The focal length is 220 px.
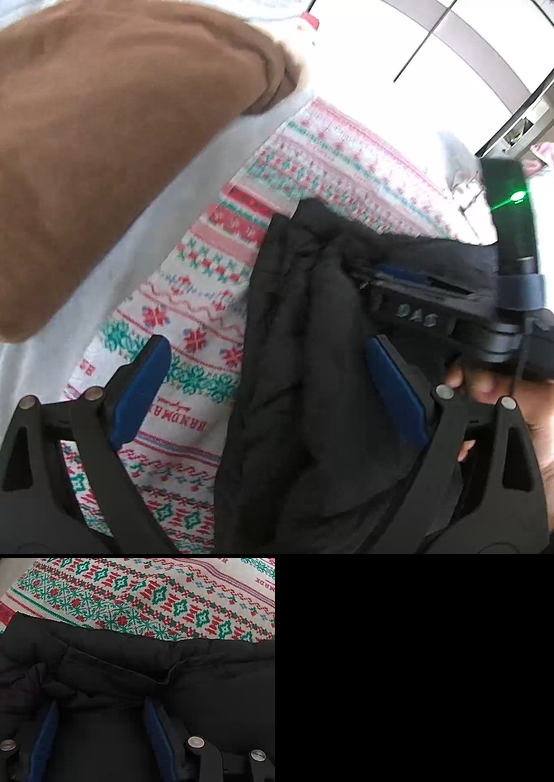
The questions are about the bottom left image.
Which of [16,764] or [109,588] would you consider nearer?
[16,764]

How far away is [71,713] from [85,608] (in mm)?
71

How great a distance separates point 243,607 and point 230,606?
11mm

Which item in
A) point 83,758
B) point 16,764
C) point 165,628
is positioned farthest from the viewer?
point 165,628

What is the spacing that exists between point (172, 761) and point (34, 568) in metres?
0.17

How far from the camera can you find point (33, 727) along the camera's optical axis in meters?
0.08

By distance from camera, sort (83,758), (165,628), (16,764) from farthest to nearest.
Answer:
(165,628), (83,758), (16,764)

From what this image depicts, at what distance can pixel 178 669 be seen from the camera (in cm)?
11.5

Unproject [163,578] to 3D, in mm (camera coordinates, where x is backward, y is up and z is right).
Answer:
(-149, 66, 20)

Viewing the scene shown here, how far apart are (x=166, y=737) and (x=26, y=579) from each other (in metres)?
0.16

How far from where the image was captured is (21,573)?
0.507 feet

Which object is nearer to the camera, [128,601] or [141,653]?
[141,653]

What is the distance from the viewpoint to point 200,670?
4.65 inches

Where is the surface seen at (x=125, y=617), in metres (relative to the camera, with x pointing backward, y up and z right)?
(-0.140, 0.034, -0.007)

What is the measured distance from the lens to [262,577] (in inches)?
5.90

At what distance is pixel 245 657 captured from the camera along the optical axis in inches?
4.73

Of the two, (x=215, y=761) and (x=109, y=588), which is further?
(x=109, y=588)

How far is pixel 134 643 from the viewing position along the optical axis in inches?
4.53

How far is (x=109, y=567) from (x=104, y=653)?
0.08 meters

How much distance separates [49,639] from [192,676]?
0.267 feet

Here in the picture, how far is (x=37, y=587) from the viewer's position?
0.15m

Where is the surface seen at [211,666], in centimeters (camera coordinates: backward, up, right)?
(-11.9, 0.1, 4.2)

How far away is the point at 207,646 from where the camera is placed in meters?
0.12
